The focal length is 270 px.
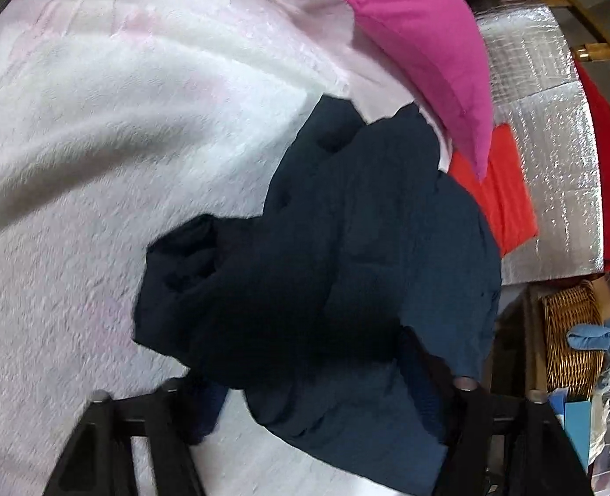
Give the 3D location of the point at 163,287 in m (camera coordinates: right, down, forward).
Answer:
(-0.058, 0.016, 0.097)

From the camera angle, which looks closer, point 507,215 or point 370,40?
point 370,40

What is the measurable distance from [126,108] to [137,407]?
13.0 cm

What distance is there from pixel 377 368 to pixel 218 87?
0.188 m

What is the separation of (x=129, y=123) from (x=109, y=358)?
10.7 centimetres

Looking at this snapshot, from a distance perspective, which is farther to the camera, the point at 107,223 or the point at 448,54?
the point at 448,54

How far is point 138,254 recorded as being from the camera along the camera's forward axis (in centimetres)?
10.1

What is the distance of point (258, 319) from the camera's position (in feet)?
0.331

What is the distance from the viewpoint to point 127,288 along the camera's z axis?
95 mm

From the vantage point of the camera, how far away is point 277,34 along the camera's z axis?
212mm

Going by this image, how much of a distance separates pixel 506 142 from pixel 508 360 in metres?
0.874

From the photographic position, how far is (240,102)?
158 millimetres

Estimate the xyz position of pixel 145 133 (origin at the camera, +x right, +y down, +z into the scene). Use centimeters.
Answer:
(-7.9, -5.7, 10.7)

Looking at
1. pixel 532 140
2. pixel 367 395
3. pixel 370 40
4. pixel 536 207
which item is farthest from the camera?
pixel 536 207

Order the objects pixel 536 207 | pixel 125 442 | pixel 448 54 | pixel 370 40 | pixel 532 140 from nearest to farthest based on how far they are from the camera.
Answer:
pixel 125 442 < pixel 448 54 < pixel 370 40 < pixel 532 140 < pixel 536 207

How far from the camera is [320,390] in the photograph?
107 millimetres

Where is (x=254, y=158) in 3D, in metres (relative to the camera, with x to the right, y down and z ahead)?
(-0.032, -0.056, 0.161)

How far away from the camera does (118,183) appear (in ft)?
0.318

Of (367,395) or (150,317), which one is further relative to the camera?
(367,395)

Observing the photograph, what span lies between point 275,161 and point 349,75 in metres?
0.265

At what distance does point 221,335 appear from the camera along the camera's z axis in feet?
0.312

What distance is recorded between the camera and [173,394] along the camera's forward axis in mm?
67

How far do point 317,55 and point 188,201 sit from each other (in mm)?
288
